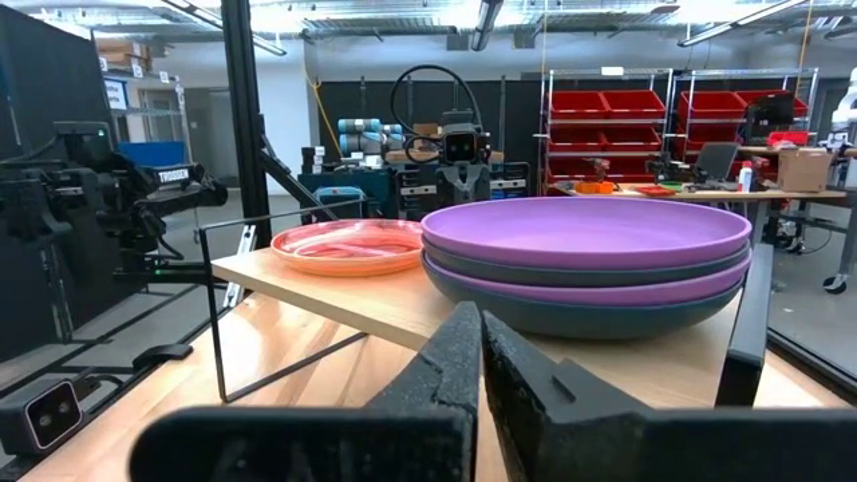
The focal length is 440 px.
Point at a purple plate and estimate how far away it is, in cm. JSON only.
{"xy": [603, 233], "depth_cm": 33.4}
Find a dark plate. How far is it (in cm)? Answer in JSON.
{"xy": [484, 269], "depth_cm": 21.3}
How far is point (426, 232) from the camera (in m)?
0.249
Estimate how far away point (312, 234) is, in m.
0.443
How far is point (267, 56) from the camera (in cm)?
454.2
